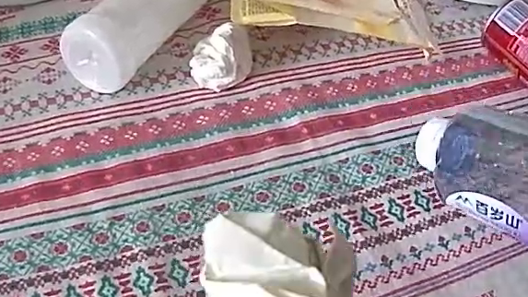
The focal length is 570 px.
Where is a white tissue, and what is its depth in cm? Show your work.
Location: (218, 58)
Opposite edges: (220, 25), (220, 89)
Apparent size = 89 − 25 = 64 px
True size ≈ 4.0 cm
Depth = focal length × true size / apparent size = 570 × 4.0 / 64 = 35.6 cm
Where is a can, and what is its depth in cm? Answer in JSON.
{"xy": [521, 33], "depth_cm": 36.2}
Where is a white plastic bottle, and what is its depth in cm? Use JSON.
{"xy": [116, 38], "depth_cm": 30.6}
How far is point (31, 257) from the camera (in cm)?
25.9
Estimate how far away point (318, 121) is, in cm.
34.0
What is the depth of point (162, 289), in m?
0.260
